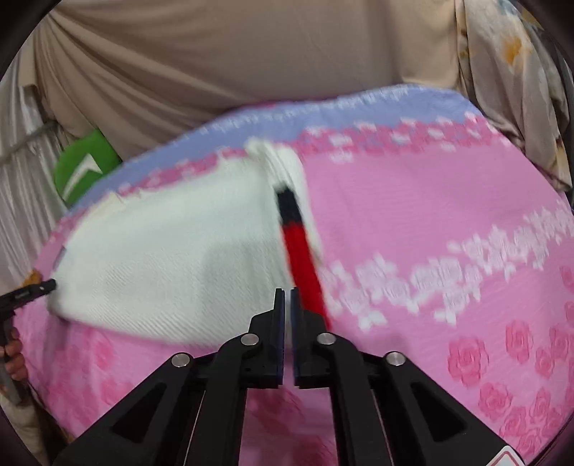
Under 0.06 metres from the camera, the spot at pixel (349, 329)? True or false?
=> False
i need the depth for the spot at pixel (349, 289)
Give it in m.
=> 0.167 metres
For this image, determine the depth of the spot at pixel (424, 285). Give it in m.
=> 0.152 metres
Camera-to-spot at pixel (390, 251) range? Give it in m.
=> 0.180 metres
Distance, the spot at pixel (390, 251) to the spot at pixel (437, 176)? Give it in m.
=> 0.152 metres
